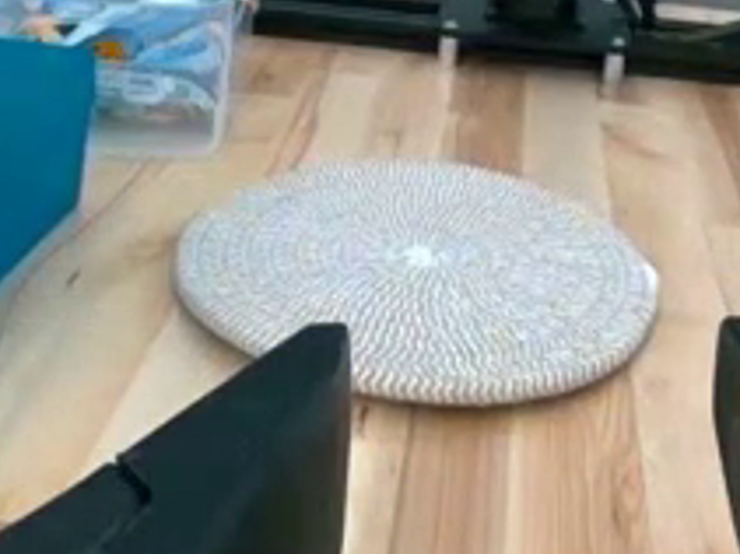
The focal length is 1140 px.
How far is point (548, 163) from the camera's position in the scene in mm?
593

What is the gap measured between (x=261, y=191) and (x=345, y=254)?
0.068 metres

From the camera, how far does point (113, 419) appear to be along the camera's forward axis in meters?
0.387

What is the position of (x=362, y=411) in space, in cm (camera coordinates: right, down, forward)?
(-0.2, 4.6, 39.6)

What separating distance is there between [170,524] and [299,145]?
0.533m

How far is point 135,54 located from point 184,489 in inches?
22.16

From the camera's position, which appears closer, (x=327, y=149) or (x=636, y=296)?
(x=636, y=296)

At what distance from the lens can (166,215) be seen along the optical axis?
51.7 cm

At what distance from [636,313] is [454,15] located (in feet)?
1.166

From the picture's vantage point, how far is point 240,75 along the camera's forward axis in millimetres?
681

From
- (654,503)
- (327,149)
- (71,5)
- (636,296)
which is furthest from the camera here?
(71,5)

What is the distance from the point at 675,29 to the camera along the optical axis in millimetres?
749

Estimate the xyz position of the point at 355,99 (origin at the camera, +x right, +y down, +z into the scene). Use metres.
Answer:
(-0.008, -0.103, 0.656)

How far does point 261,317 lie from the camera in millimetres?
433

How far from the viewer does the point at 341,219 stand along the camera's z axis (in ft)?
1.667

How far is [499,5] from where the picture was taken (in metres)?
0.752

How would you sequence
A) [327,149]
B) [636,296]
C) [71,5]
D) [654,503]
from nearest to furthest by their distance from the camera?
[654,503]
[636,296]
[327,149]
[71,5]

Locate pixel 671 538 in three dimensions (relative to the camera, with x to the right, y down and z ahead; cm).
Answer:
(9.3, 8.0, 35.0)

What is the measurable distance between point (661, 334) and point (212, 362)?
0.577 feet

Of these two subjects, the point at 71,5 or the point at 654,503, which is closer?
the point at 654,503

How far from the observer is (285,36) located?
76.0cm

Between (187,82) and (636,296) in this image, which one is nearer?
(636,296)

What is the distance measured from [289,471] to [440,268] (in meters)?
0.394
